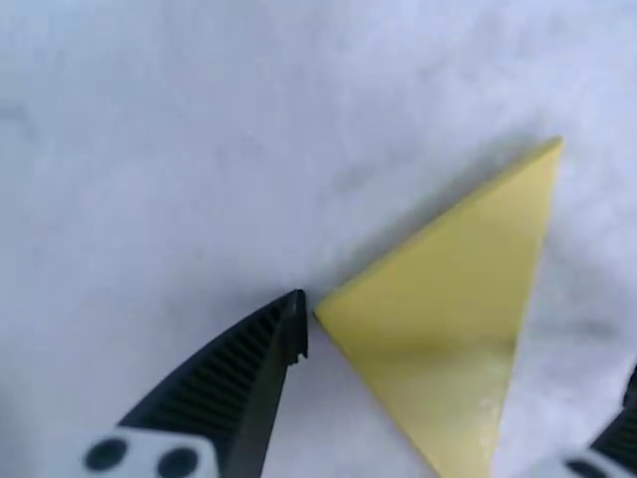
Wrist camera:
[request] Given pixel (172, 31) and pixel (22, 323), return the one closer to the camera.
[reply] Pixel (172, 31) is in front.
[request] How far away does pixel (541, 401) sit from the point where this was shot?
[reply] Looks like 12.9 centimeters.
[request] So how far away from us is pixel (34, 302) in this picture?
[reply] It's about 15.0 centimeters away.
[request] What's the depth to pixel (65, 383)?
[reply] Estimated at 15.3 centimeters.
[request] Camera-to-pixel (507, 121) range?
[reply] Its depth is about 11.9 centimeters.
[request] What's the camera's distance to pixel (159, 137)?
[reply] 13.4 centimeters or so.
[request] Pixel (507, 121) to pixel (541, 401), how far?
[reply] It comes to 7.9 centimeters.
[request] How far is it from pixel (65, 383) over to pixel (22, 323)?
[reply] It's about 2.5 centimeters.
